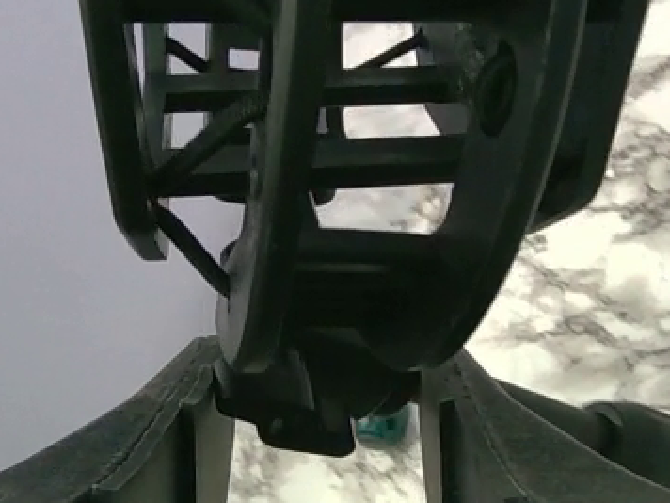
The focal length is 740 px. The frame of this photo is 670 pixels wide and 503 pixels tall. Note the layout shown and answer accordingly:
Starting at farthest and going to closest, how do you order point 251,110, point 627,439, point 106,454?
point 627,439 > point 106,454 > point 251,110

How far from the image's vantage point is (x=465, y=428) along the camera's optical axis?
0.099 metres

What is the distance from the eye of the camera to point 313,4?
58 mm

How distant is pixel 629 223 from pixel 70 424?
1.991 ft

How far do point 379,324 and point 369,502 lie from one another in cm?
42.1

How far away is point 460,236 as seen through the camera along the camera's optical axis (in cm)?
8.0

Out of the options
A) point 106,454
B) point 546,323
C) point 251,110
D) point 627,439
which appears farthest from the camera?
point 546,323

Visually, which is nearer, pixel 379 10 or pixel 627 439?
pixel 379 10

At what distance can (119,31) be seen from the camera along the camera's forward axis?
0.220ft

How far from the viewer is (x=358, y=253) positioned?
0.085 m

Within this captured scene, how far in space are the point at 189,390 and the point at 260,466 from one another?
1.763 ft

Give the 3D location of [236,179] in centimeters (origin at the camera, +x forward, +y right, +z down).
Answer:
(8.0, -1.1, -0.8)

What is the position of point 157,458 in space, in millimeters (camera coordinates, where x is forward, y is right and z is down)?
(94, -22, 26)

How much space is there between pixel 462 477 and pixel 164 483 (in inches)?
1.61

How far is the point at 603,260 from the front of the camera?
0.399m

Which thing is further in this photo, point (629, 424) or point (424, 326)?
point (629, 424)

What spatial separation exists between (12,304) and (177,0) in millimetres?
745

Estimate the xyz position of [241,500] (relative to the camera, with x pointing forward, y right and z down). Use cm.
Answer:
(63.1, -7.9, 21.2)

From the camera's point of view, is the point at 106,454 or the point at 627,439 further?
the point at 627,439

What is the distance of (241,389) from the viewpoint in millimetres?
129

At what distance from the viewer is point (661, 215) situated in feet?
1.239

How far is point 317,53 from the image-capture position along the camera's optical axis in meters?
0.061

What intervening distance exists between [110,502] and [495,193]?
0.051 meters
